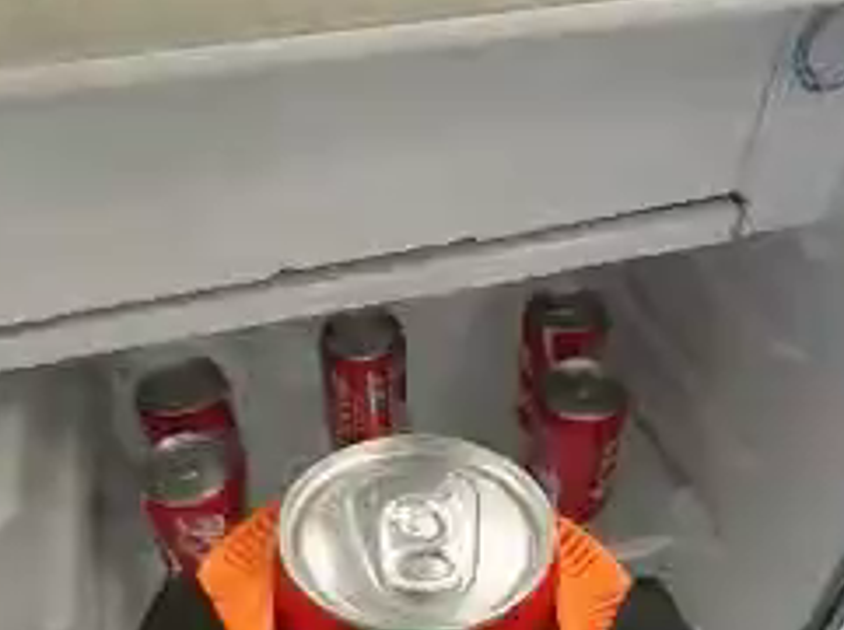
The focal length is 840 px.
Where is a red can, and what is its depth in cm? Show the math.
Position in the image: (583, 400)
Edge pixels: (533, 436), (620, 444)
Size in the image = √((620 − 533)² + (444 − 436)²) = 87 px
Actual size ≈ 5.2 cm
Depth = focal length × actual size / size in the image = 840 × 5.2 / 87 = 50.2 cm
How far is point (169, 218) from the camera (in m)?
0.295
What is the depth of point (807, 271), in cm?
41.2
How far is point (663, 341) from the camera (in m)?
0.562
